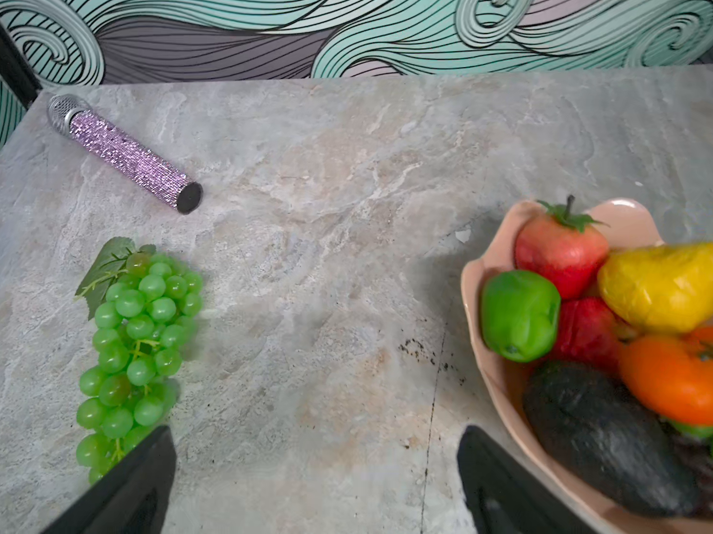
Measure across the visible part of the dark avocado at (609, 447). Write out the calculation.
Physical span ≈ 4.9 cm
Edge pixels: (585, 481), (640, 405)
Span in the image = √((640 − 585)² + (481 − 405)²) = 94 px
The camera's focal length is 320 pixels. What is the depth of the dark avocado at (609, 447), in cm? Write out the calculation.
Depth = focal length × physical span / span in the image = 320 × 4.9 / 94 = 16.7 cm
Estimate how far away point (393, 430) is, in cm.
24.7
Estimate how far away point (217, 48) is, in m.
0.501
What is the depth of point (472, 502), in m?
0.086
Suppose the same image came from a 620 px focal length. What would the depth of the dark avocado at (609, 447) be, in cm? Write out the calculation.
Depth = focal length × physical span / span in the image = 620 × 4.9 / 94 = 32.3 cm
